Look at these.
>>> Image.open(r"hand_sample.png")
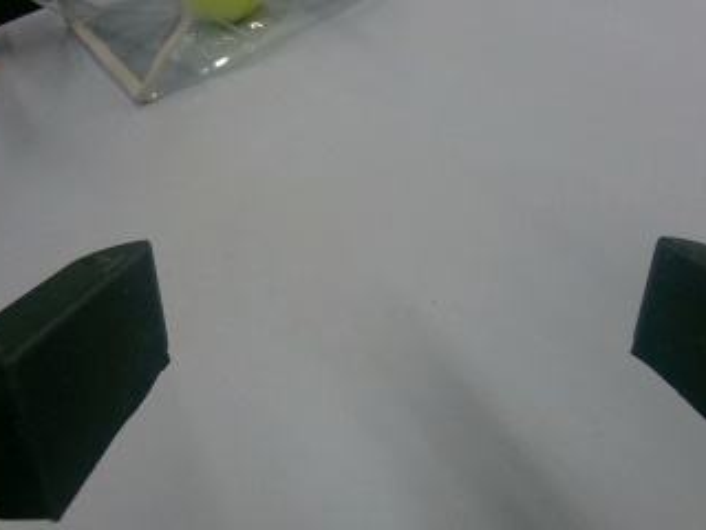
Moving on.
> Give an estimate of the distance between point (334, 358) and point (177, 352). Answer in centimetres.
Close to 6.8 centimetres.
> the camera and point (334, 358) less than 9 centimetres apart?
No.
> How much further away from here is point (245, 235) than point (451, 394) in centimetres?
Around 7.0 centimetres deeper.
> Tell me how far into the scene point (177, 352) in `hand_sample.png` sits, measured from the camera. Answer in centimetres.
It's about 20.0 centimetres away.
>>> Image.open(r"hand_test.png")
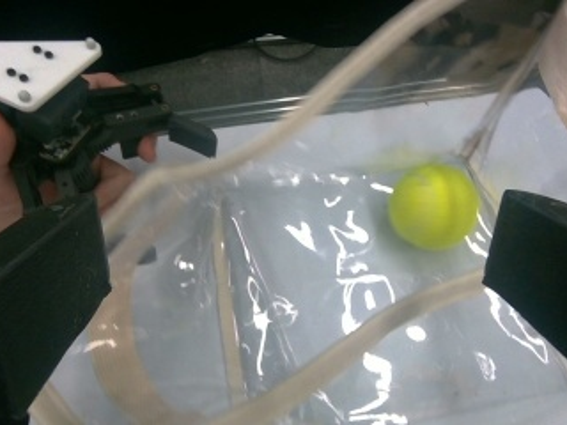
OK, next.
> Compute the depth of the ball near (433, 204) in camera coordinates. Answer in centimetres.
I'd say 28.7 centimetres.
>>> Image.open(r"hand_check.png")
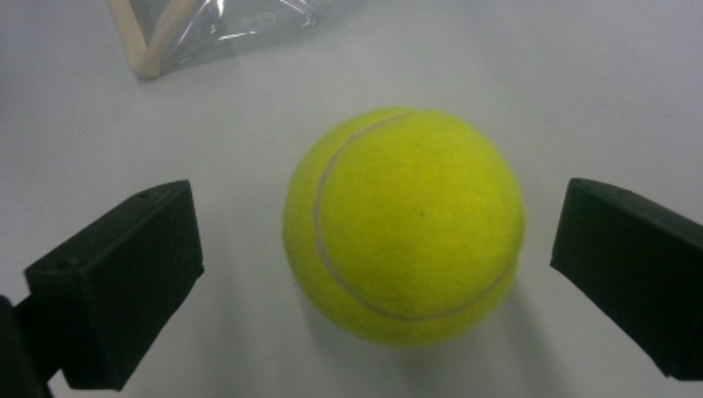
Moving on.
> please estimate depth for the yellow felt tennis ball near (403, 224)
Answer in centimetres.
Depth: 7.5 centimetres.
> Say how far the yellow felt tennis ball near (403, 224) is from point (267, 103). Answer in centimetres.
Looks like 10.9 centimetres.
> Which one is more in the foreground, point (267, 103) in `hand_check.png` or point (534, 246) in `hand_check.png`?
Point (534, 246) in `hand_check.png` is nearer.
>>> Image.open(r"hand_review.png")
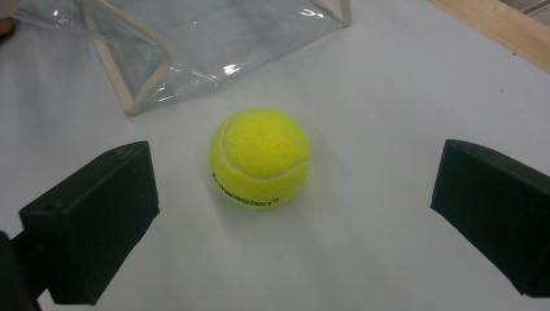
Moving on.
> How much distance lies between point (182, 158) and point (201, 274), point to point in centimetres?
About 9.3 centimetres.
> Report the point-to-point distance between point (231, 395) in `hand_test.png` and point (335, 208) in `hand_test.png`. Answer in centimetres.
I'd say 17.7 centimetres.
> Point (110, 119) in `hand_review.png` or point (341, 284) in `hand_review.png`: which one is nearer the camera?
Closer: point (341, 284) in `hand_review.png`
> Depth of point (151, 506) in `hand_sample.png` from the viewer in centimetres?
About 16.2 centimetres.
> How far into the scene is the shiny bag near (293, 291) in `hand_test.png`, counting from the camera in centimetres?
Approximately 31.7 centimetres.
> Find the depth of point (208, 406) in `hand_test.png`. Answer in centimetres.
Close to 27.5 centimetres.
